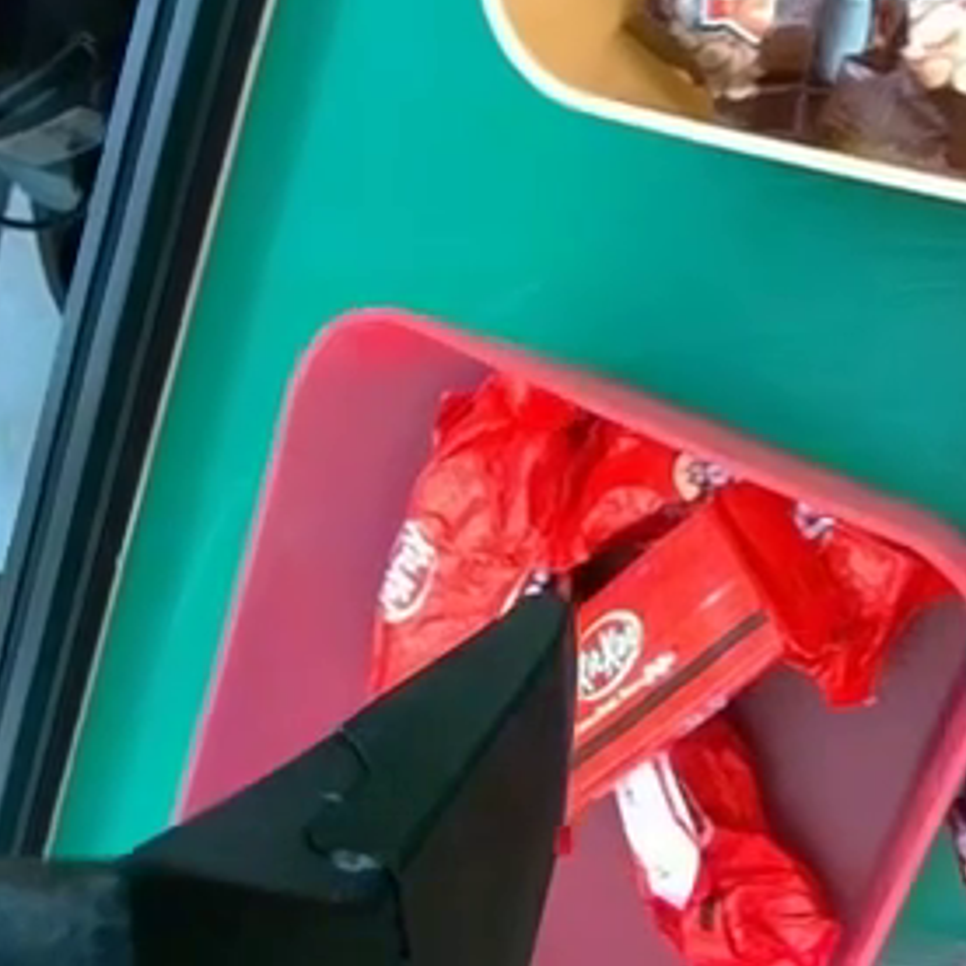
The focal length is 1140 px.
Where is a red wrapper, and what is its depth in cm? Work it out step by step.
Pixel: (733, 897)
Edge pixels: (650, 907), (777, 840)
Span in pixels = √((777 - 650)² + (907 - 840)²) = 144 px
Physical span ≈ 2.8 cm
Depth = focal length × physical span / span in pixels = 1140 × 2.8 / 144 = 22.2 cm
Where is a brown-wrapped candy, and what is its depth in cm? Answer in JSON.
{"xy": [726, 22], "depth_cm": 20.4}
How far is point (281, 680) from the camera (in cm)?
22.4
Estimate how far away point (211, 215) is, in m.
0.293
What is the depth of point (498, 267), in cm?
25.8
